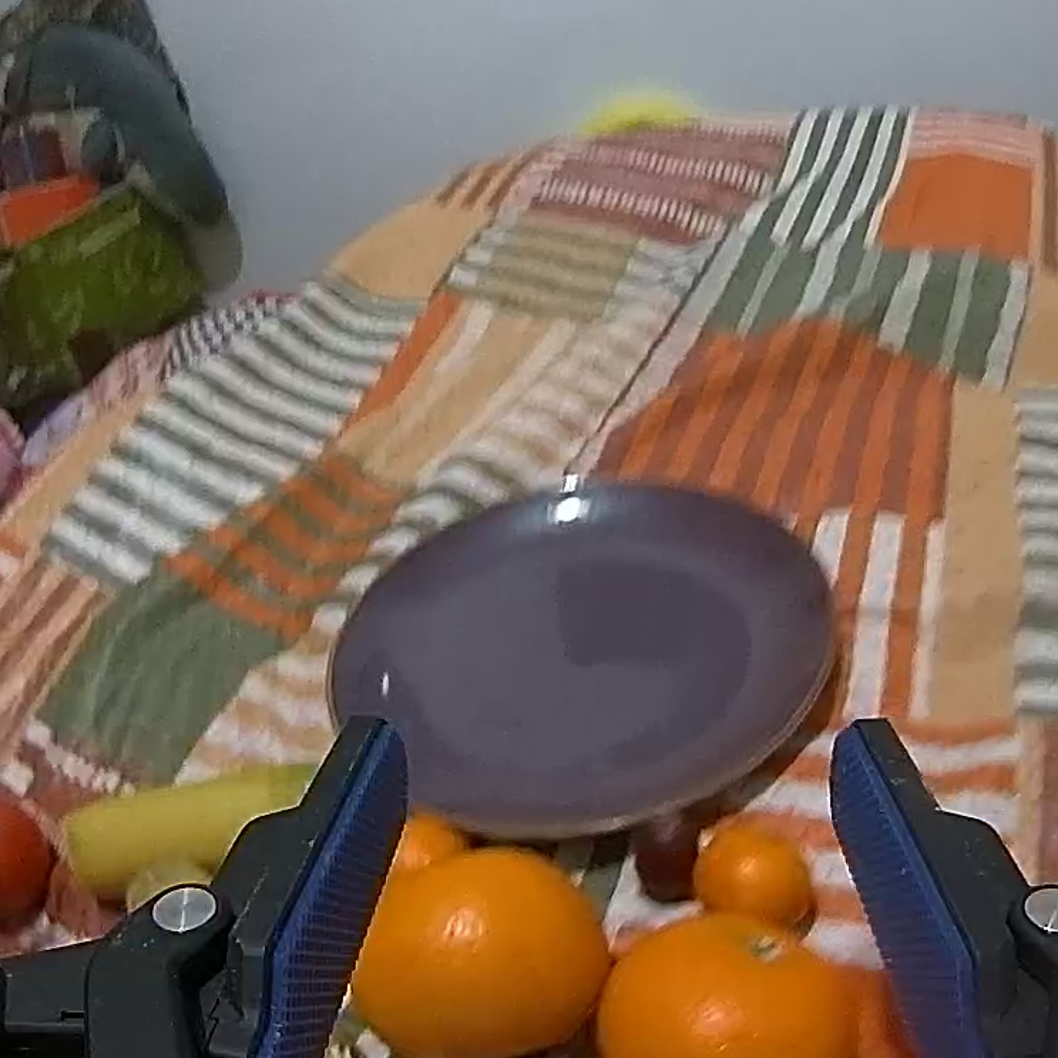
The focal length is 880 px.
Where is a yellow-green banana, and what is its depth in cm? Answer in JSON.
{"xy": [170, 820], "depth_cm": 26.2}
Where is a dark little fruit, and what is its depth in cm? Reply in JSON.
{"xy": [671, 852], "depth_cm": 24.7}
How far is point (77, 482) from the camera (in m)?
0.467
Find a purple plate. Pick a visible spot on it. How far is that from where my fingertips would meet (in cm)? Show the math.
Where the fingertips would meet: at (619, 766), depth: about 12.9 cm
Purple plate: at (597, 650), depth: about 34.2 cm
Ahead = object depth - fingertip depth = 34.2 - 12.9 = 21.3 cm
Right of the fingertips: about -0.7 cm
Down from the fingertips: about 1.3 cm
Straight-line distance = sqrt(ahead^2 + right^2 + down^2) = sqrt(21.3^2 + (-0.7)^2 + 1.3^2) = 21.4 cm
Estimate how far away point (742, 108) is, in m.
1.339
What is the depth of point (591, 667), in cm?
33.4
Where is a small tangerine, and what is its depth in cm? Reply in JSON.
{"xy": [753, 877], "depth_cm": 22.5}
